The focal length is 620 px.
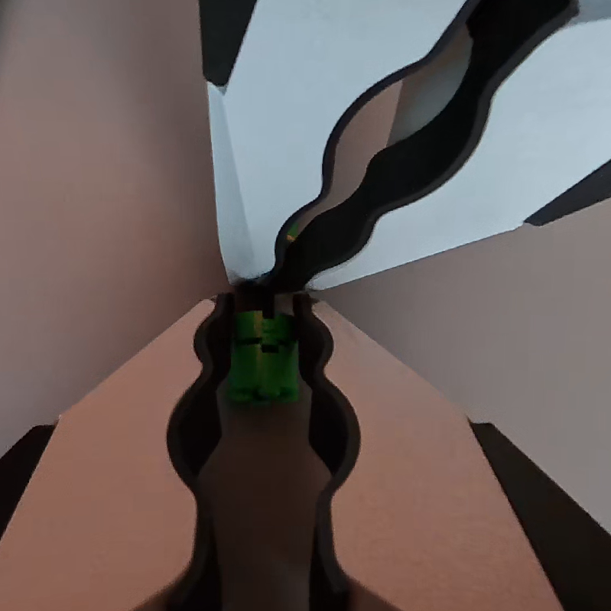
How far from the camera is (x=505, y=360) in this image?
0.550ft

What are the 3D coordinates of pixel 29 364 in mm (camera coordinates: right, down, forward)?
(-64, 15, 139)

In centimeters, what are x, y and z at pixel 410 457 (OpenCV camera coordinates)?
(1.5, 2.3, 8.8)

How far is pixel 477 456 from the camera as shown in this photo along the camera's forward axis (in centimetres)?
8.9

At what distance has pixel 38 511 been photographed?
0.08 metres

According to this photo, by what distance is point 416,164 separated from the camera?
0.12 metres

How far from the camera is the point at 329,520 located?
0.08 m

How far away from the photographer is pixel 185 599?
67mm

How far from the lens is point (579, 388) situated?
0.17m

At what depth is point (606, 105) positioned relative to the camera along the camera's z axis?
9.5 cm

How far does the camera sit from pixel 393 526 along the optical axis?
7.6cm
